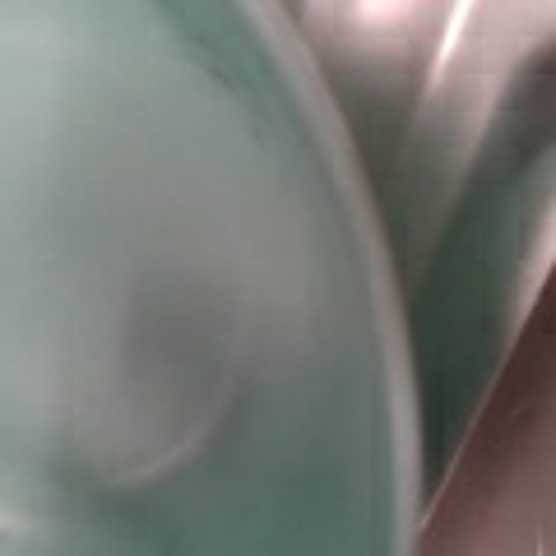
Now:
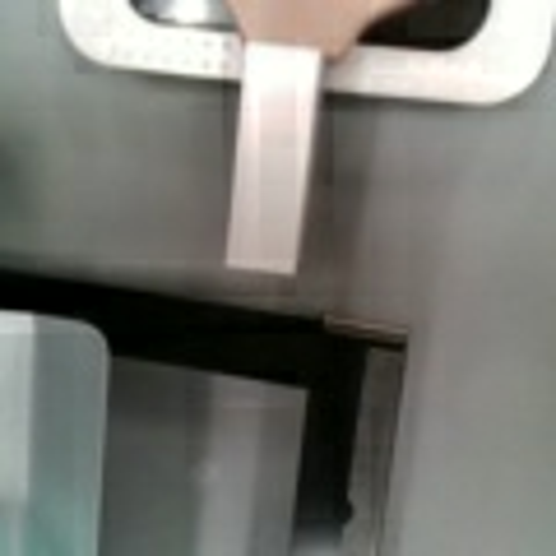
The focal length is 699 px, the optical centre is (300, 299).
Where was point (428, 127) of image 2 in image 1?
out of view
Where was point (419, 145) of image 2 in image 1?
out of view
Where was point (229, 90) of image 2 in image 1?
out of view
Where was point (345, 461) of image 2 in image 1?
out of view
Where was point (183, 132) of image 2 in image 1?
out of view
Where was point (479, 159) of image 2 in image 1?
out of view
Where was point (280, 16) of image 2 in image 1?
out of view
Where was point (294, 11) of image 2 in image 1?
out of view
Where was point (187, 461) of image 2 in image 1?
out of view
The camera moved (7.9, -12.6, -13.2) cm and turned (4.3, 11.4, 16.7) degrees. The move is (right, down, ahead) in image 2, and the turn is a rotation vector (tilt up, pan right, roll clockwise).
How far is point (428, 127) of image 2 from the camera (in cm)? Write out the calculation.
Match in image 1: out of view, so can't triangulate
Depth ≈ 25.4 cm
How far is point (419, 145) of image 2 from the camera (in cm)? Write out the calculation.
Match in image 1: out of view, so can't triangulate
Depth ≈ 25.6 cm
